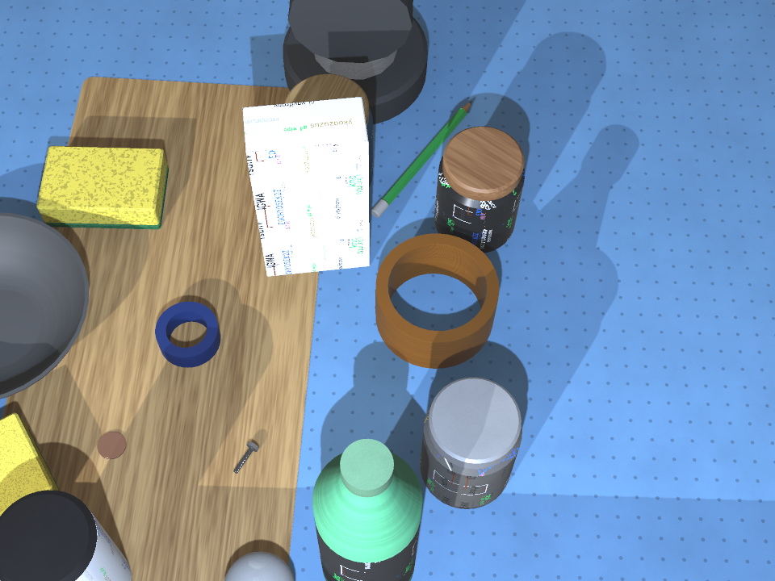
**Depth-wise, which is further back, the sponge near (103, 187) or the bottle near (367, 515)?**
The sponge

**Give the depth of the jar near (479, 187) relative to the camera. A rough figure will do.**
About 85 cm

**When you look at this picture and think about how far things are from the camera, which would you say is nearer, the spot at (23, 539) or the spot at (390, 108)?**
The spot at (23, 539)

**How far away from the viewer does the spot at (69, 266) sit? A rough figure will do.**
About 88 cm

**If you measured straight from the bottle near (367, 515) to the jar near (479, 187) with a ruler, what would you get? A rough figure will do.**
About 30 cm

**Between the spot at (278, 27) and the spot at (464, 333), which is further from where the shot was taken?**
The spot at (278, 27)

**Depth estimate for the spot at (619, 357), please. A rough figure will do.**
About 89 cm

